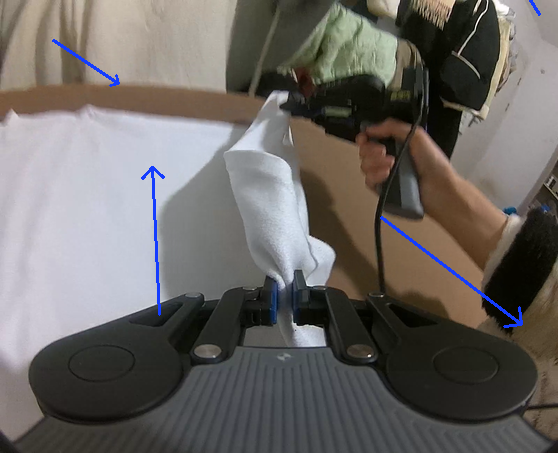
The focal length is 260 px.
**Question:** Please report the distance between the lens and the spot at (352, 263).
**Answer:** 26.5 centimetres

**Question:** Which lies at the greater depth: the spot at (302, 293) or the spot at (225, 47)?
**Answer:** The spot at (225, 47)

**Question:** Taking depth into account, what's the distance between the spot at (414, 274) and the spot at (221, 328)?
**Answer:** 28.5 centimetres

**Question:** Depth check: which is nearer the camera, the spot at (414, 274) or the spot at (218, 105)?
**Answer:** The spot at (414, 274)

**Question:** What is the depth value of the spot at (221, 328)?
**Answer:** 7.4 centimetres

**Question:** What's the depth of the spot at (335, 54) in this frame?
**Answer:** 88.5 centimetres

